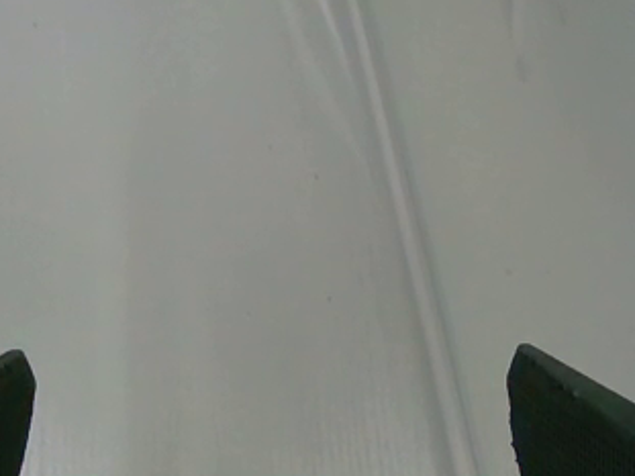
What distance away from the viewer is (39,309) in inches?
14.57

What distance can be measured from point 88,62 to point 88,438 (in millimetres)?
191

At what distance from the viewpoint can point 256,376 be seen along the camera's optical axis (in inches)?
15.14

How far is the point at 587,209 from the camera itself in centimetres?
45.2

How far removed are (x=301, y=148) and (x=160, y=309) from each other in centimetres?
11.3

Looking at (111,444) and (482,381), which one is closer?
(111,444)

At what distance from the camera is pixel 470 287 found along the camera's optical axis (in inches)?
16.67

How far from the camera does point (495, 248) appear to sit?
433mm

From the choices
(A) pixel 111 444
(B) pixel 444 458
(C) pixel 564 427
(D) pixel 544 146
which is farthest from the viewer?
(D) pixel 544 146

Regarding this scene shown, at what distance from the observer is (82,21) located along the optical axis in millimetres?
417

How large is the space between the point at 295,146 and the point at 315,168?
1.6 cm

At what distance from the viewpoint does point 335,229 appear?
41.5cm

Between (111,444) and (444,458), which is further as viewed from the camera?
(444,458)

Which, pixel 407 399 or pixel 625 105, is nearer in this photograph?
pixel 407 399

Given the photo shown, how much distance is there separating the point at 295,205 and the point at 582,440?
1.013ft

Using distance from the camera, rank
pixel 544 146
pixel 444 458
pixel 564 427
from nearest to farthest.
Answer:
pixel 564 427
pixel 444 458
pixel 544 146

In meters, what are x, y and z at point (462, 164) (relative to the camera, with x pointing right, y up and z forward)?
(0.078, 0.040, 0.443)

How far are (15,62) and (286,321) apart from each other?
0.628 ft

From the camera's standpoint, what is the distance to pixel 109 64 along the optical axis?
413 mm

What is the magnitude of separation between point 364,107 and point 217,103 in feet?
0.263

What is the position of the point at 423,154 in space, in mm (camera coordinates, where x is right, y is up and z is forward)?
(57, 45, 439)

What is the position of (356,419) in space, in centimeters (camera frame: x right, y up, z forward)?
(1.9, -8.9, 39.0)

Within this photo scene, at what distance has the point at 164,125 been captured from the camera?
410mm
